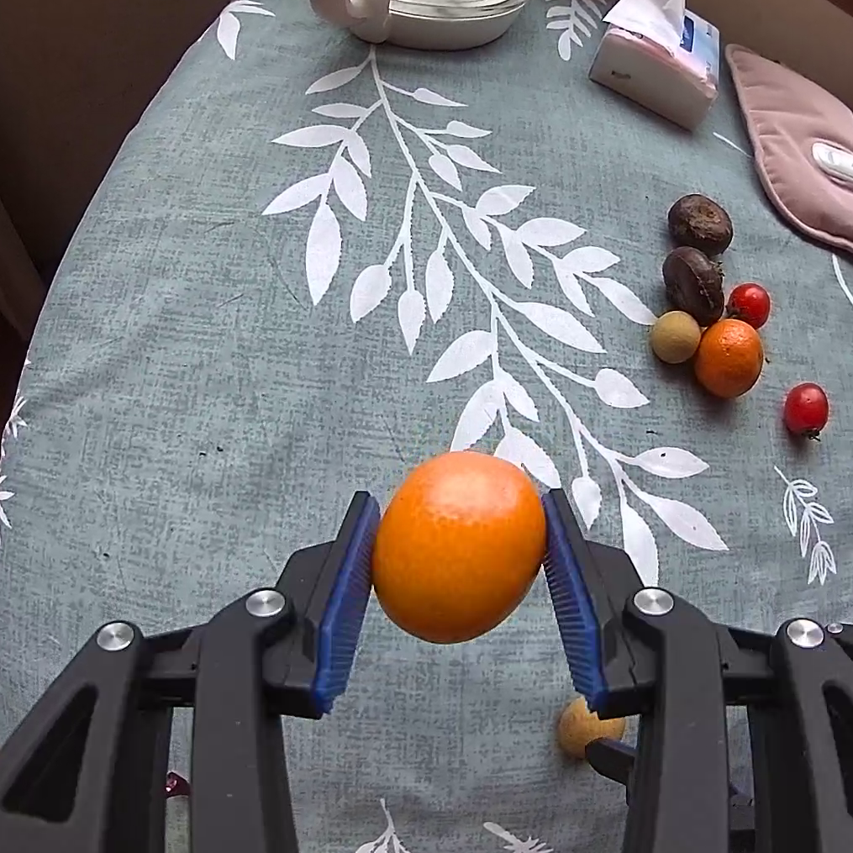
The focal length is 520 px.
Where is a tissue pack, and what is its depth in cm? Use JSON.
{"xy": [653, 65], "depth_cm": 30.2}
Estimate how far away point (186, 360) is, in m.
0.201
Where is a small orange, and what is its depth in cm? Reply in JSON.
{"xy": [456, 555], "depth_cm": 9.8}
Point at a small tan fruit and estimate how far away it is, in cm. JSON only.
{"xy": [676, 335], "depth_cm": 23.7}
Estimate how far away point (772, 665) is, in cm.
6.4
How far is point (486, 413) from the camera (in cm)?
22.1
